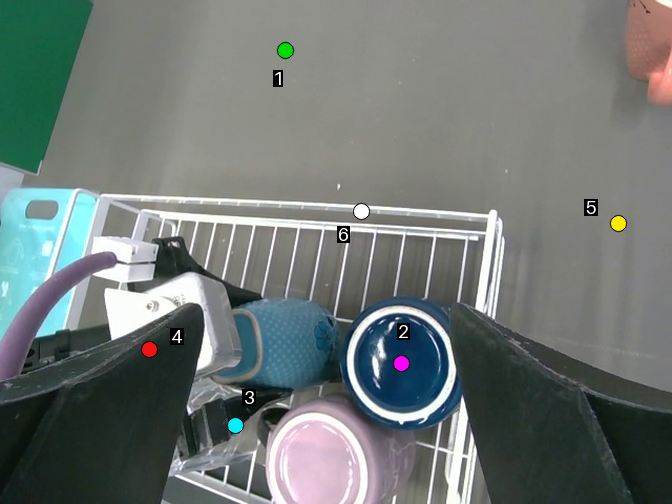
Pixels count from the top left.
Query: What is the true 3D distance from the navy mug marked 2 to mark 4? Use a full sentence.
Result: A straight line from the navy mug marked 2 to mark 4 would be 18.3 cm long.
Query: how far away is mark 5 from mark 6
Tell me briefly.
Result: Straight-line distance, mark 6 to mark 5: 22.7 cm.
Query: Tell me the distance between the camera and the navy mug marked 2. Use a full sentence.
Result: The estimated depth of the navy mug marked 2 from the camera is 25.7 cm.
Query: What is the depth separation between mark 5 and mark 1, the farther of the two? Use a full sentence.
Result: The distance from the camera to mark 1 exceeds that to mark 5 by 17.9 cm.
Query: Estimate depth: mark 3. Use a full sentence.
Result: In this image, the depth of mark 3 is roughly 23.0 cm.
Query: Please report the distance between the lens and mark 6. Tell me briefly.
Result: Measured from the camera, mark 6 is 42.8 cm away.
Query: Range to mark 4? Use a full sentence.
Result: The estimated depth of mark 4 from the camera is 10.3 cm.
